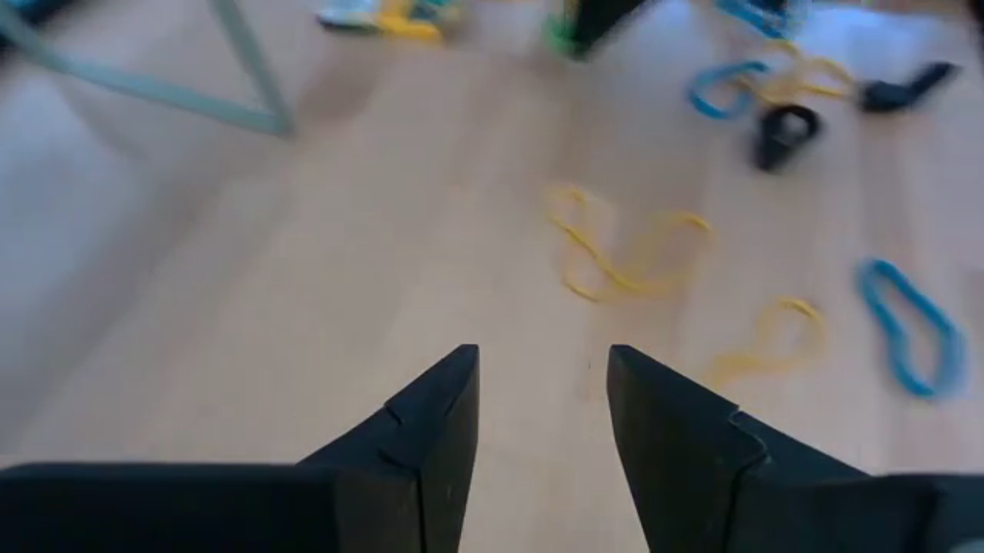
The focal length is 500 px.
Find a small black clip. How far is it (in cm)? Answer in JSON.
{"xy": [784, 137], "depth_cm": 31.3}
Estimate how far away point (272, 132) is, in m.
0.33
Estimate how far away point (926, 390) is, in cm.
23.2
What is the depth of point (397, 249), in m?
0.28
